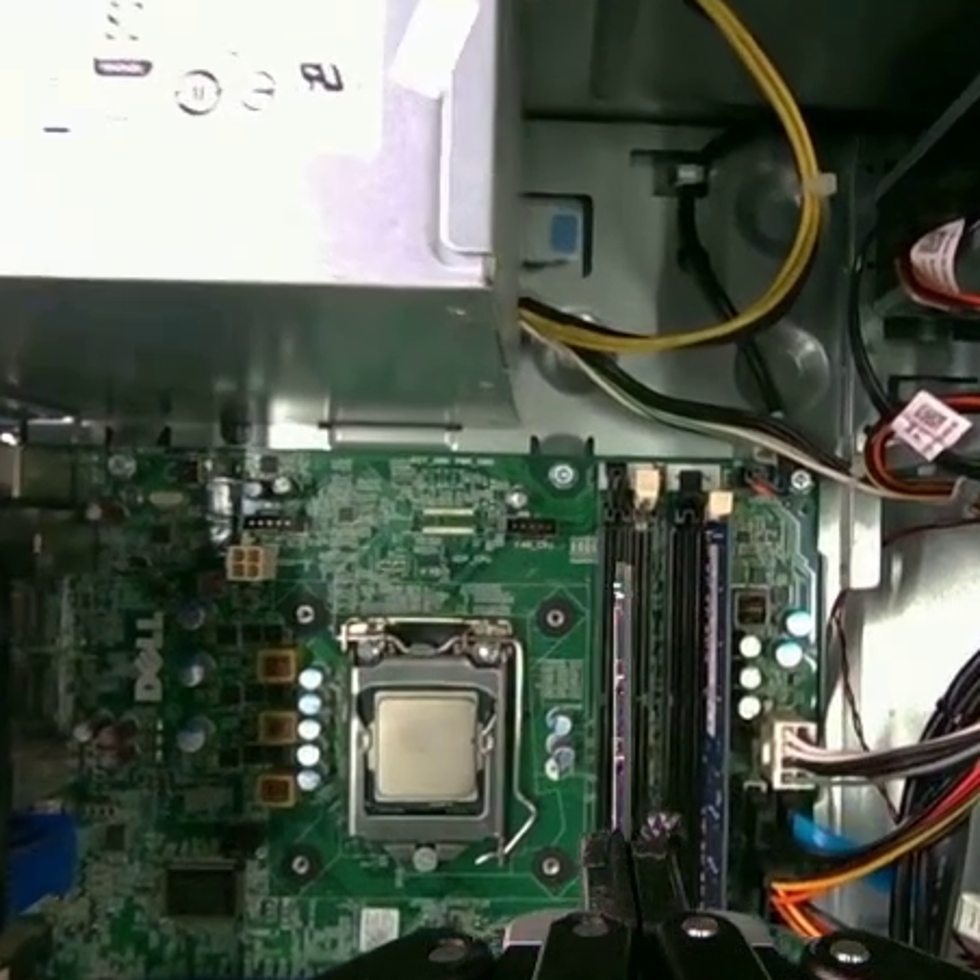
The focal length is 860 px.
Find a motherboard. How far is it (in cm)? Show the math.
Pixel: (358, 684)
Endpoints: (67, 739), (813, 718)
Span in pixels = sqrt((813 - 67)**2 + (739 - 718)**2) = 746 px
Actual span ~ 22.0 cm
Depth = focal length * actual span / span in pixels = 860 * 22.0 / 746 = 25.4 cm
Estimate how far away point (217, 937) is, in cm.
25.6
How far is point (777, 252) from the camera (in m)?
0.276
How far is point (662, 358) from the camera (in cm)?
27.3
